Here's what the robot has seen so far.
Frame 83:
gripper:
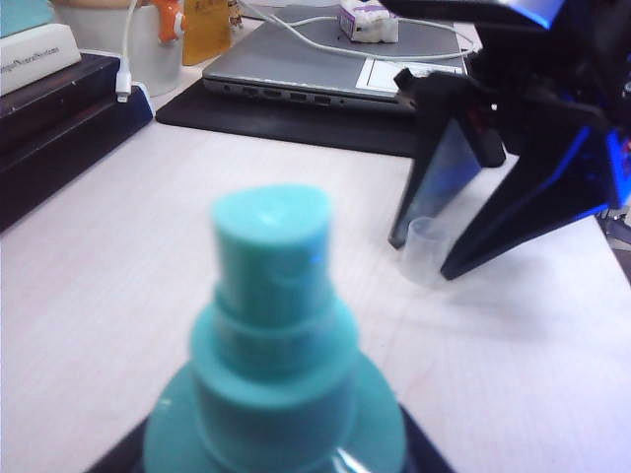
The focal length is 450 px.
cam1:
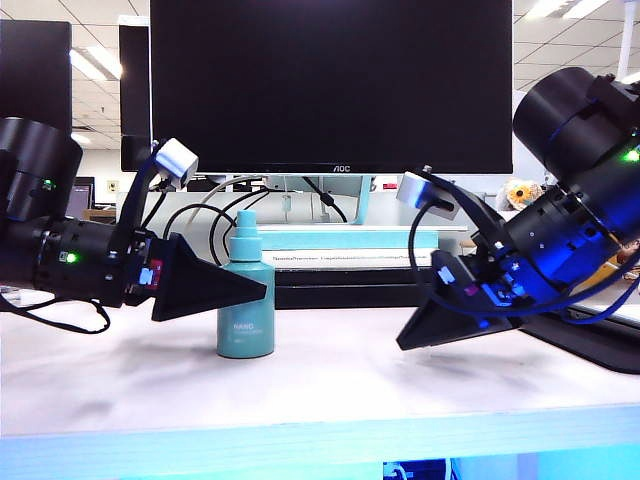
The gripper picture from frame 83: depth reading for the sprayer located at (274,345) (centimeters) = 6.7
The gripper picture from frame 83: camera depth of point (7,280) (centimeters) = 20.3
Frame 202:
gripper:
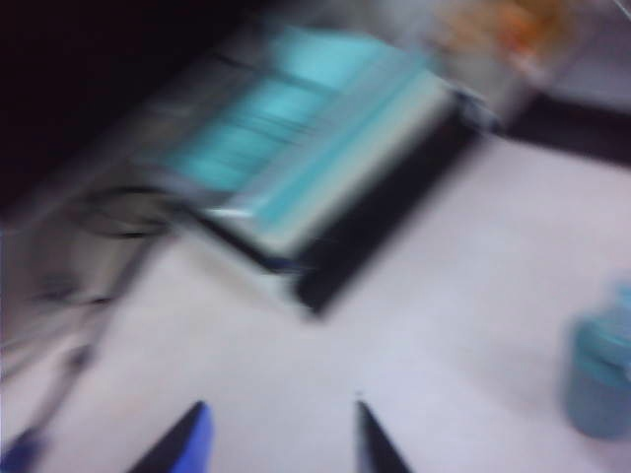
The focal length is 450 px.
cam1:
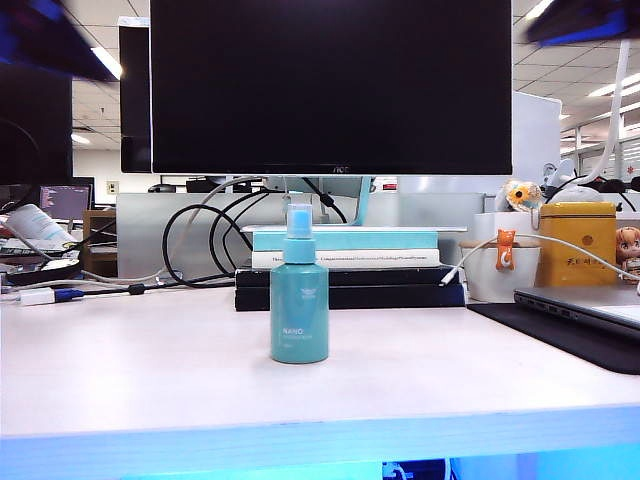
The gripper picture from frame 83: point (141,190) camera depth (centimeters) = 26.8
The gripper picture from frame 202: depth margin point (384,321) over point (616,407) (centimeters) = 13.8
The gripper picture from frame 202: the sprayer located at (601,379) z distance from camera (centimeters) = 22.2
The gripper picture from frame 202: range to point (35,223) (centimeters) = 44.0
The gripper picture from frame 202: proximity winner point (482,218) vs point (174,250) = point (482,218)
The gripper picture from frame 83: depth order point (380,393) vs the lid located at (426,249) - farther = lid located at (426,249)
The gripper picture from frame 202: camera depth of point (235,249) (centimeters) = 40.8
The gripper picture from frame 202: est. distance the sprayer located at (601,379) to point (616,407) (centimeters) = 2.6
